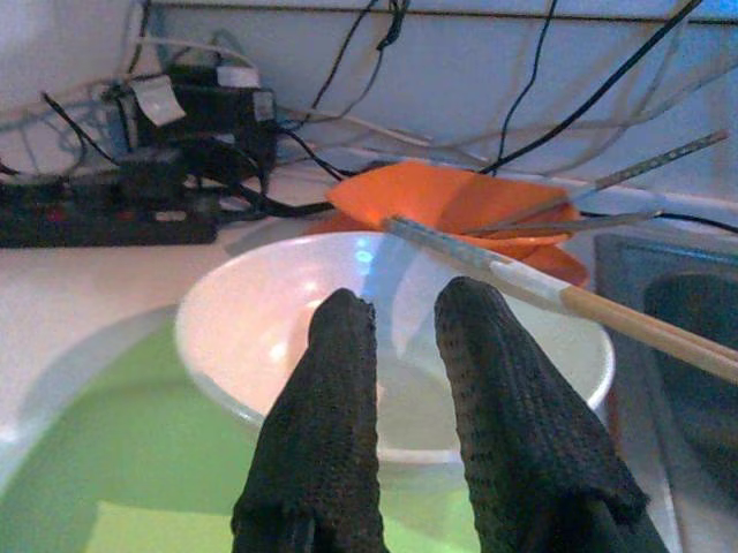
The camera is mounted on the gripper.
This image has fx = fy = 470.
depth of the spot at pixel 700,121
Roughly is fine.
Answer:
As far as I can tell, the spot at pixel 700,121 is 46 cm from the camera.
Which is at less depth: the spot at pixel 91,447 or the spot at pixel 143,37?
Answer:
In the comparison between the spot at pixel 91,447 and the spot at pixel 143,37, the closer to the camera is the spot at pixel 91,447.
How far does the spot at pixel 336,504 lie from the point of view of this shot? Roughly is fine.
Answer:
The distance between the lens and the spot at pixel 336,504 is 6 cm.
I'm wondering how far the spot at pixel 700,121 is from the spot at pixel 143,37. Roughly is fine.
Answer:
The actual distance between the spot at pixel 143,37 and the spot at pixel 700,121 is close to 68 cm.
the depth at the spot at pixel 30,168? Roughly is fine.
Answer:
The spot at pixel 30,168 has a depth from the camera of 55 cm.
